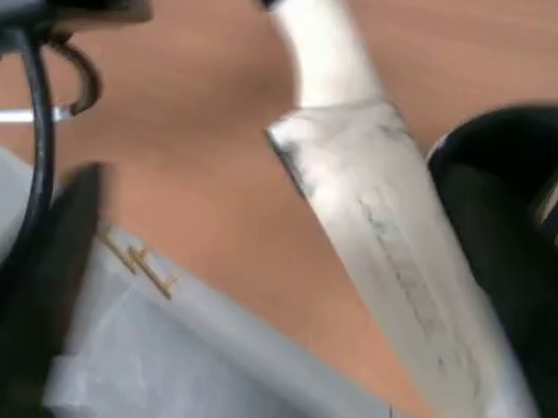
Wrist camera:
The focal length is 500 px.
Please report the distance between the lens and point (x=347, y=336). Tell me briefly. Somewhere near 43.4 cm.
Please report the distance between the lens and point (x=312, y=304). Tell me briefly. Somewhere near 45.8 cm.
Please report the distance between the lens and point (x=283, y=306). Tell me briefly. Somewhere near 46.3 cm.
